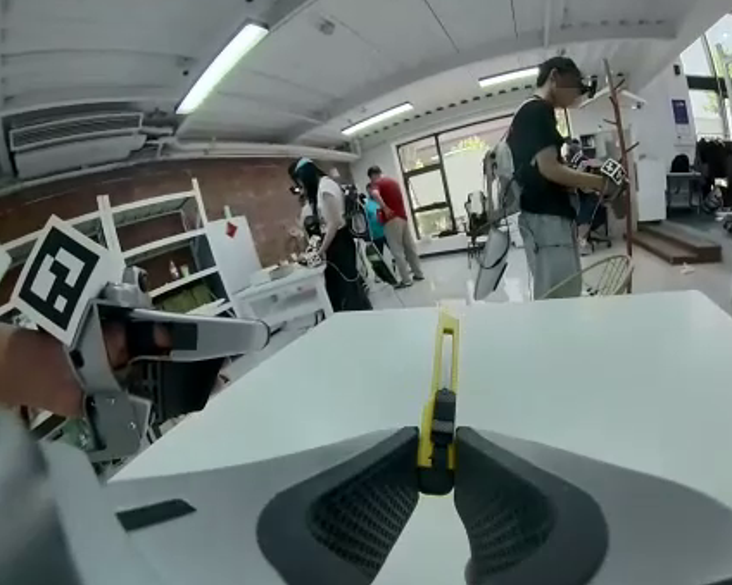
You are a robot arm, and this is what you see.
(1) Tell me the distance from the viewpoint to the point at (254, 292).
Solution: 1752 mm
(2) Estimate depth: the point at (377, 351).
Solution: 448 mm
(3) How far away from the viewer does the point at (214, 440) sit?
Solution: 335 mm
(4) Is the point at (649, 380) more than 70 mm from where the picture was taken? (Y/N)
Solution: Y
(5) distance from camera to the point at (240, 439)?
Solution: 326 mm
